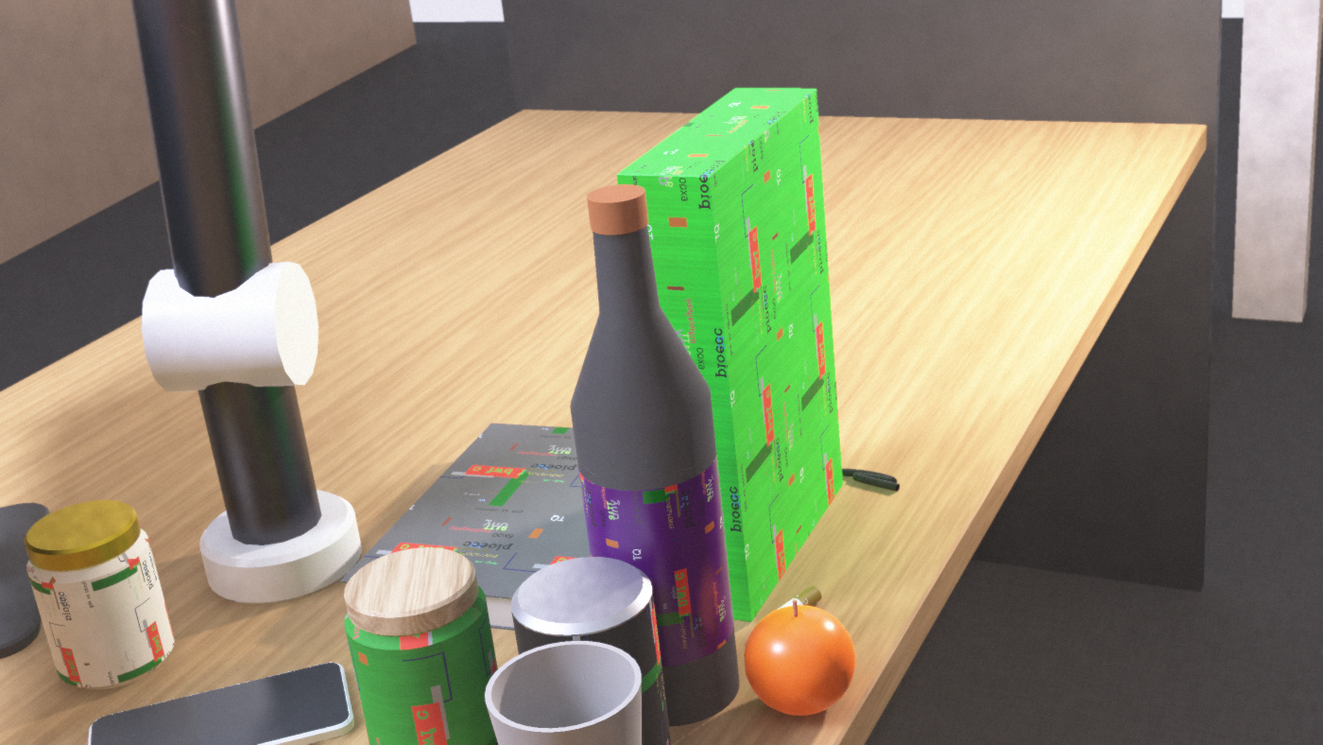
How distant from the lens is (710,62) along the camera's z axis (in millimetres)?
2112

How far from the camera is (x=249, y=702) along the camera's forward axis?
3.192 feet

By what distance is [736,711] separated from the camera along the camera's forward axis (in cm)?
92.9

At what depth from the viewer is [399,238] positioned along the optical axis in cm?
179.2

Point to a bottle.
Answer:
[654, 462]

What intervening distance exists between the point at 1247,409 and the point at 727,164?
1.875m

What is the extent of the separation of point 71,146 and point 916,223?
309.8cm

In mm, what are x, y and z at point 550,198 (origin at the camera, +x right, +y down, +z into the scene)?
(-127, -199, 1872)

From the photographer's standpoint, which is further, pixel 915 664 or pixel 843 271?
pixel 915 664

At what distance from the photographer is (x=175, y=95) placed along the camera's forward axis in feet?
3.286

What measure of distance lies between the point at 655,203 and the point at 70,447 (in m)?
0.680

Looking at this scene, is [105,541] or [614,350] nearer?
[614,350]

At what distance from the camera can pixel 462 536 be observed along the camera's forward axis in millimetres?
1101

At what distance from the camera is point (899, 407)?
1.270 meters

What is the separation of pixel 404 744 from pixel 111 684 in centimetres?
23.3

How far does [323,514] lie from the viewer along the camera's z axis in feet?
3.701

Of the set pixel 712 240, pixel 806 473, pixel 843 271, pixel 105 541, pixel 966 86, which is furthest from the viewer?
pixel 966 86

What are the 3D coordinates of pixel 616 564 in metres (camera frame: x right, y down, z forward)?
(-0.024, 0.102, 0.874)
